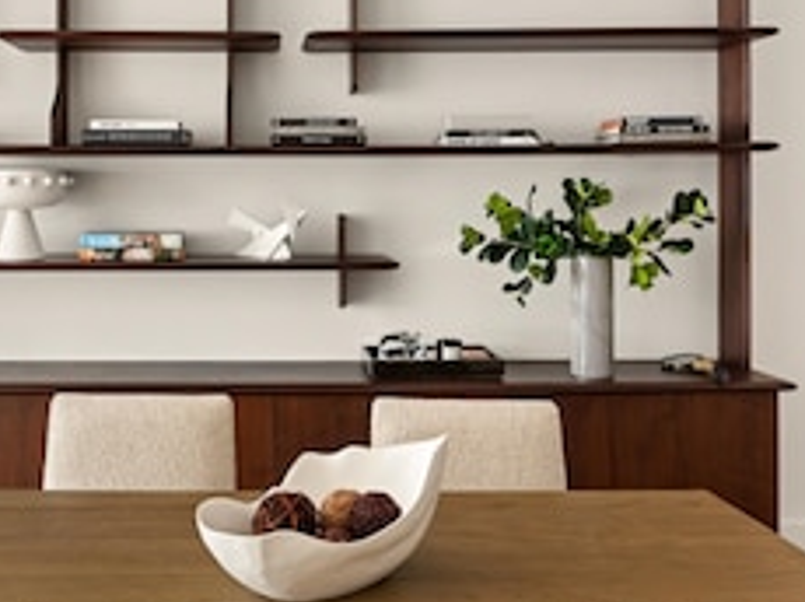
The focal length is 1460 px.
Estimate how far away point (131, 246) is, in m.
4.61
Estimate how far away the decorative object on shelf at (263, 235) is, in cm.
473.2
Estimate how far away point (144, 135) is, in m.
4.60
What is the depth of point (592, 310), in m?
4.34
